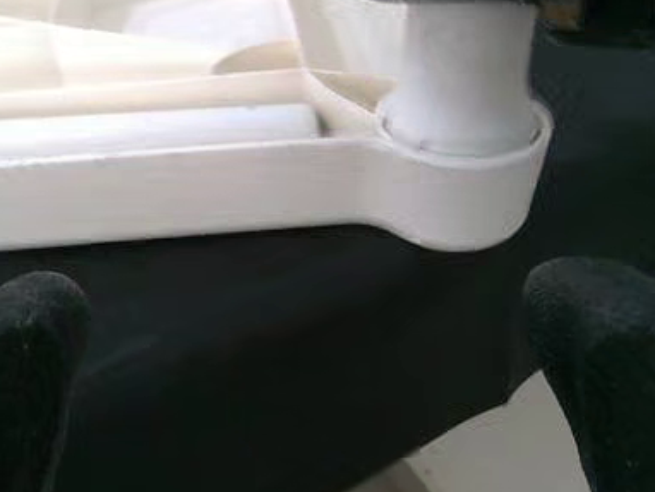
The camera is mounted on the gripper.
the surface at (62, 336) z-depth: 0.09 metres
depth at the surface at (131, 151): 0.23 metres
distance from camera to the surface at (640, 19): 0.16 metres
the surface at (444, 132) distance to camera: 0.23 metres
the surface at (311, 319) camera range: 0.25 metres
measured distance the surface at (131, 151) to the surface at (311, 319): 0.09 metres
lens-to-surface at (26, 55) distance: 0.30 metres
